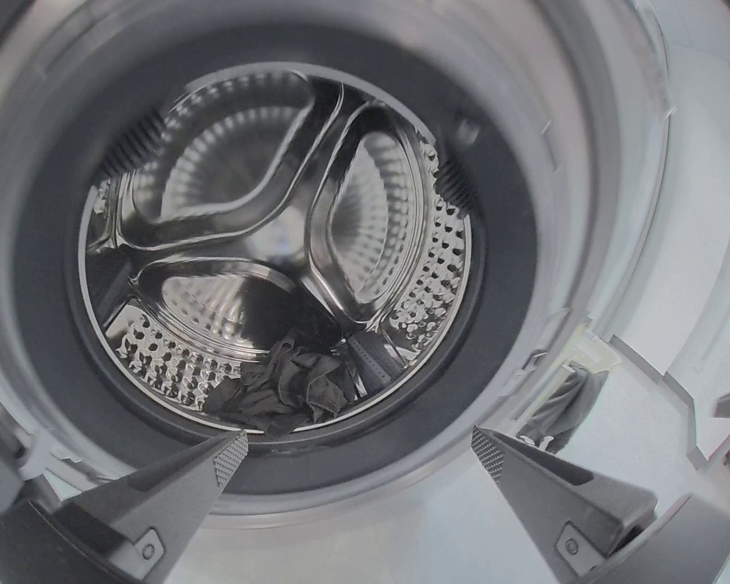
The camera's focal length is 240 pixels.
how far apart the point at (537, 276) and the crumpled dark garment at pixel (286, 387)
Roughly is fine. Answer: 280 millimetres
how far apart the point at (390, 429) and the point at (246, 470)
Roughly is fine. Answer: 150 millimetres
how far apart the point at (303, 492) and the point at (142, 396)
Roughly is fine. Answer: 168 millimetres
how far apart the point at (550, 256) and the point at (237, 128)
Roughly is fine. Answer: 363 millimetres
The point at (303, 492) — depth? Roughly is fine. Answer: 175 millimetres
Tell me if the point at (246, 470) is nearer to the camera than 300 millimetres. Answer: yes
